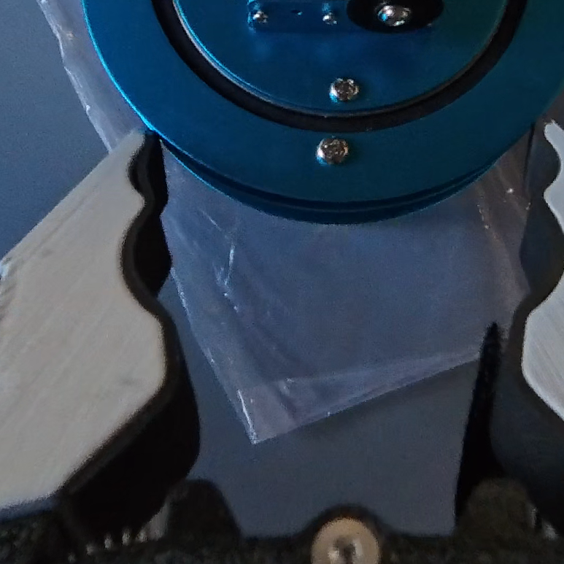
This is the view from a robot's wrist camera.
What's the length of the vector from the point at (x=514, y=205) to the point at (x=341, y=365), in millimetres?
Straight line: 79 millimetres.
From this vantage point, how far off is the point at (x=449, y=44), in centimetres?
Somewhere near 12.0 centimetres.
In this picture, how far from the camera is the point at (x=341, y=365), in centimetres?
Roughly 19.2 centimetres.
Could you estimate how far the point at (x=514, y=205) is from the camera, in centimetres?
Its depth is about 19.0 centimetres.
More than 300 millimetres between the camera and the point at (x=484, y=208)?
No
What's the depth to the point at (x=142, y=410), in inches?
2.9 inches, roughly.
